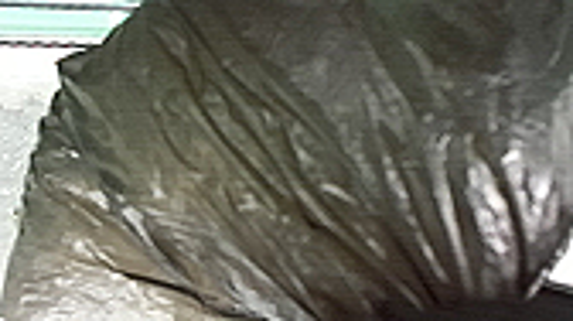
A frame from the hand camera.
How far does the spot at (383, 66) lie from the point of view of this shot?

Roughly 13.7 cm from the viewpoint.

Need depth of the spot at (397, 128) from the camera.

I'd estimate 13.1 cm.

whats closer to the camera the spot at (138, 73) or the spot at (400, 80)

It looks like the spot at (400, 80) is nearer.

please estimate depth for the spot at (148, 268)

Estimated at 16.0 cm.

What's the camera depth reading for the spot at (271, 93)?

14.1 cm or so.

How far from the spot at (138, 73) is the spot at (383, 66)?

About 11.9 cm.

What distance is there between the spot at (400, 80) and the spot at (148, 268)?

My estimate is 15.3 cm.

